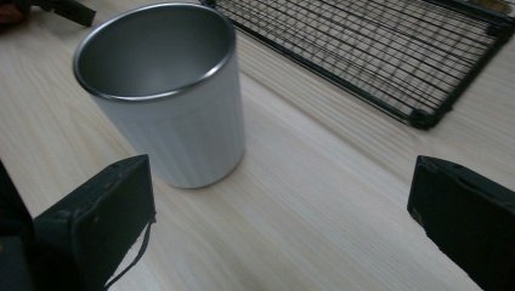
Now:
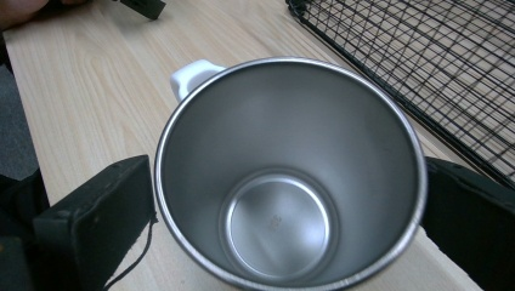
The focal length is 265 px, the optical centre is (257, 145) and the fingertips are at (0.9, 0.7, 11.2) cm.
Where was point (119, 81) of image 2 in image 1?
[61, 75]
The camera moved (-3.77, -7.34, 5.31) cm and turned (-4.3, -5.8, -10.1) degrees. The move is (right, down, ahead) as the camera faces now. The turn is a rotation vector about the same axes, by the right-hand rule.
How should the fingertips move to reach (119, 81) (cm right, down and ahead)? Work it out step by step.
Same point in image 1: (61, 75)
Lens distortion: small
Without the rotation = (61, 75) rotated by (4.3, 5.8, 10.1) degrees = (111, 28)
Disparity in y = 28 - 81 = -53 px
Pixels from centre = 28 - 145 = -117 px
Depth = (focal length × move down - pixels from centre × move ahead) / disparity = (265 × (-7.34) - (-117) × 5.31) / (-53) = (-1945.1 - (-621.27)) / (-53) = -1323.83 / (-53) = 25.0 cm
Right of the camera = (x - centre x) × depth / focal length = (119 - 257) × 25.0 / 265 = -13.0 cm
Down from the camera = (y - centre y) × depth / focal length = (81 - 145) × 25.0 / 265 = -6.0 cm
From the fingertips = (right, down, depth) - fingertips = (-13.0, -6.0, 25.0) - (0.9, 0.7, 11.2) = (-13.9, -6.7, 13.8) cm
If I closed now, would that point be between the fingertips? no
